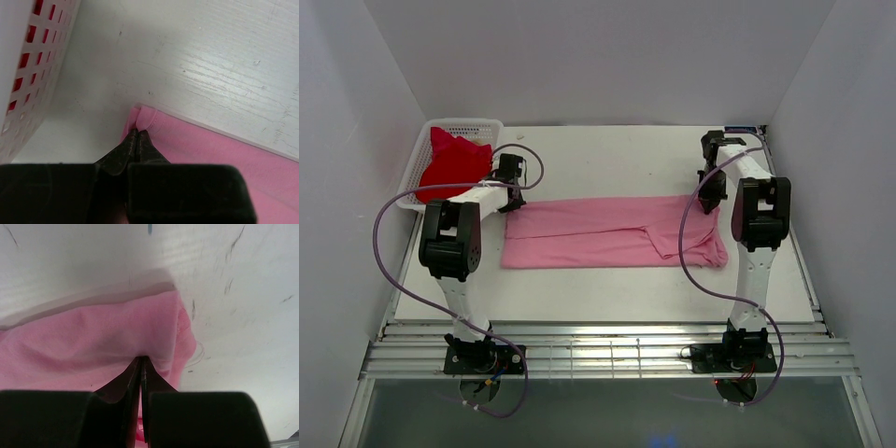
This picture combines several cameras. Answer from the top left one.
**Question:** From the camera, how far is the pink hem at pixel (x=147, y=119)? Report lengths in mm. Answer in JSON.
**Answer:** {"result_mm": 150}

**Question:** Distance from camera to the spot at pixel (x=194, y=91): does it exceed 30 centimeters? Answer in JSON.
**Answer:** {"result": false}

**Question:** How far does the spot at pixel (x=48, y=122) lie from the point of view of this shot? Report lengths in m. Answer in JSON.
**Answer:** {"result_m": 0.161}

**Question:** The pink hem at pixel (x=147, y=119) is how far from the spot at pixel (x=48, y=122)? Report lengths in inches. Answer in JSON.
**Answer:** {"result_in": 3.5}

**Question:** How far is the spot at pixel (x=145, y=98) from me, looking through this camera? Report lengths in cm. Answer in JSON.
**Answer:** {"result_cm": 14.8}

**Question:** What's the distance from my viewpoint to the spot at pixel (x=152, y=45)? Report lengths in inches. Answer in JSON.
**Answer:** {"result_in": 5.4}

